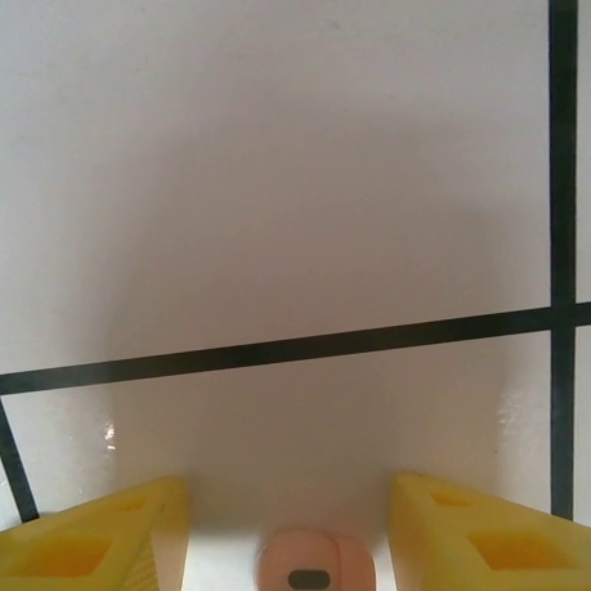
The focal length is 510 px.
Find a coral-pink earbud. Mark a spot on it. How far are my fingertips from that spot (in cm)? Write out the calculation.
Where the fingertips would meet: pixel (287, 502), depth ≈ 9.3 cm
Coral-pink earbud: pixel (316, 582), depth ≈ 8.5 cm
Forward = object depth - fingertip depth = 8.5 - 9.3 = -0.8 cm
Right of the fingertips ≈ 0.5 cm
Down from the fingertips ≈ 1.1 cm
Straight-line distance = √(forward² + right² + down²) = √((-0.8)² + 0.5² + 1.1²) = 1.4 cm
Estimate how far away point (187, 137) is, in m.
0.077
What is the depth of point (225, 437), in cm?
9.1
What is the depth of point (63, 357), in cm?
8.8
